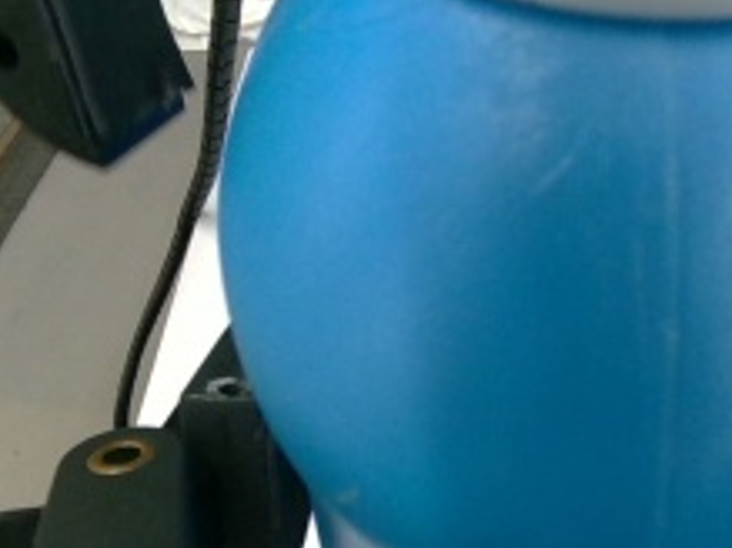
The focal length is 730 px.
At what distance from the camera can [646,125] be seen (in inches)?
1.78

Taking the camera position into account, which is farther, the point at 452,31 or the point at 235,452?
the point at 235,452

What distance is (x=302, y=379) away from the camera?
0.059 m

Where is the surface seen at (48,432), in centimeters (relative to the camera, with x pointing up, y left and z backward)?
(-23.8, 47.0, -112.5)

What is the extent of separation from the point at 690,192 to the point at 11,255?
1479mm

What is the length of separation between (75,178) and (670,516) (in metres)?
1.590

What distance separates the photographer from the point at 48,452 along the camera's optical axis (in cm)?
110.2

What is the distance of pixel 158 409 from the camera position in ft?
1.117

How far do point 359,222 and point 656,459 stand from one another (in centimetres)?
2.8

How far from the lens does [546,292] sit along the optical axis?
0.049 m

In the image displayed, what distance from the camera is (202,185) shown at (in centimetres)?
44.1

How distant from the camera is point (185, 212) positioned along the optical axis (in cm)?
44.7

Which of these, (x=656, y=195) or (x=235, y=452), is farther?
(x=235, y=452)

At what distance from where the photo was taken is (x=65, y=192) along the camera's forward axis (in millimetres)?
1482

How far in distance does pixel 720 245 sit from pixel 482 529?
0.028 meters

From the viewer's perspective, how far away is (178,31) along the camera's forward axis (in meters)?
1.796

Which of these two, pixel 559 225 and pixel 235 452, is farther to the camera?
pixel 235 452

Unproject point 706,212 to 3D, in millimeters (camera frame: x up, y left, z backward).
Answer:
(4, -22, -46)

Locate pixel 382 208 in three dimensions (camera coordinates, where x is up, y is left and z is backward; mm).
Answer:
(5, -1, -52)

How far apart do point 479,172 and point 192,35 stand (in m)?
1.868
